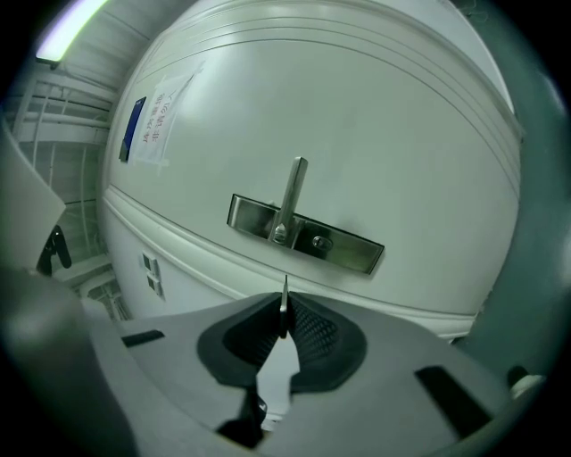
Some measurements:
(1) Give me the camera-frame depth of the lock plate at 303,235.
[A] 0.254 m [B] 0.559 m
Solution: [A] 0.254 m
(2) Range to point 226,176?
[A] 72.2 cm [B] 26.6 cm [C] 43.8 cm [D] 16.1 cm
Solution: [B] 26.6 cm
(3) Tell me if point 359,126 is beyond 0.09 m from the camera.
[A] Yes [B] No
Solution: [A] Yes
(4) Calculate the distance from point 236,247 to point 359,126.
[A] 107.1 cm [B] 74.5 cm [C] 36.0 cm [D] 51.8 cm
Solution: [C] 36.0 cm
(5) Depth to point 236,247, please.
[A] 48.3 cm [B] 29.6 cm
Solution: [B] 29.6 cm
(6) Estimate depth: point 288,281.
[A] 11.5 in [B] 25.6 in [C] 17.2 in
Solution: [A] 11.5 in
